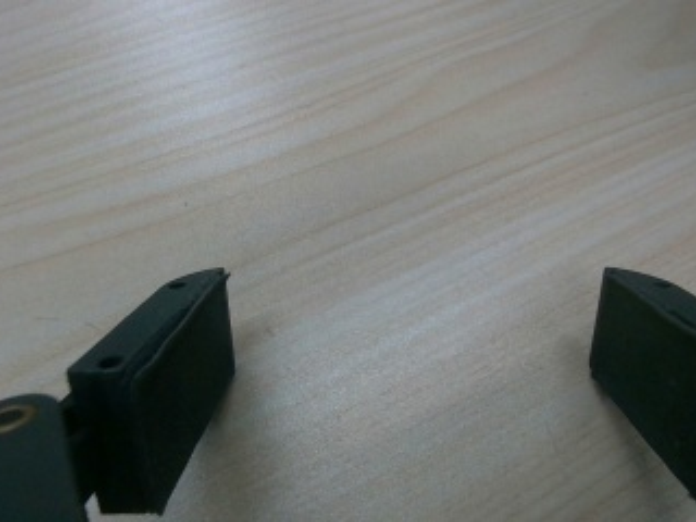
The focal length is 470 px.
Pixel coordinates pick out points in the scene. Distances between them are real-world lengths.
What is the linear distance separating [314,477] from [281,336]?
0.100 ft

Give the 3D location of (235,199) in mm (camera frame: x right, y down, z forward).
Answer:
(-29, -16, 127)

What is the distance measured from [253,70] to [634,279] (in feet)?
0.410

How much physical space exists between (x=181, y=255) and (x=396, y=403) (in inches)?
2.49

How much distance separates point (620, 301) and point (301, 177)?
3.31 inches

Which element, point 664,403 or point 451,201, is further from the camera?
point 451,201

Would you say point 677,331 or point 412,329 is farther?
point 412,329

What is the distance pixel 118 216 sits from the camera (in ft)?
0.412

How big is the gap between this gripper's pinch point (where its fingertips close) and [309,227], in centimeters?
3.2

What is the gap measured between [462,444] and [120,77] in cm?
14.6

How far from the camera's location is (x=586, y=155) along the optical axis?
0.425ft

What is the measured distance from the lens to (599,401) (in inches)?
3.83

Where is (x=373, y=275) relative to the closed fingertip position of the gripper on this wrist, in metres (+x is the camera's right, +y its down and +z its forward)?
(-0.010, -0.004, 0.001)

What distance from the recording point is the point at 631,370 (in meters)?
0.076

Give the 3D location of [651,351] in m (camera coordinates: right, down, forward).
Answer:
(0.048, 0.014, 0.071)

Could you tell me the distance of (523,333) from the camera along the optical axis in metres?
0.105

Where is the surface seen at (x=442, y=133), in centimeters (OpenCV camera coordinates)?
(2.8, -3.7, 13.6)

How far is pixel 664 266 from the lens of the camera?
0.112 m

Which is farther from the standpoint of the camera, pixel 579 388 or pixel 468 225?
pixel 468 225

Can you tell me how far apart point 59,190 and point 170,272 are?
0.141 ft

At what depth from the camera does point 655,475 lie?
0.090 metres

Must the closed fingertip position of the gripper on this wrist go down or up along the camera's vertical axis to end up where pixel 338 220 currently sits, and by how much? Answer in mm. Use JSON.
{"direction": "up", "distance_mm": 18}

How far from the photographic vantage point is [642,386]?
2.91 inches

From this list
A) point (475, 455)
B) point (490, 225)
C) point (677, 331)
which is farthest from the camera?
point (490, 225)

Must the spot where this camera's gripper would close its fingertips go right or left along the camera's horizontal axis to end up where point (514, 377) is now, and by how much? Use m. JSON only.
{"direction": "right", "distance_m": 0.020}

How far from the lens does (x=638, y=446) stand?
0.303 feet

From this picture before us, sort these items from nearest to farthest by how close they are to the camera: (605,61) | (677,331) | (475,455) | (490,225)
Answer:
1. (677,331)
2. (475,455)
3. (490,225)
4. (605,61)
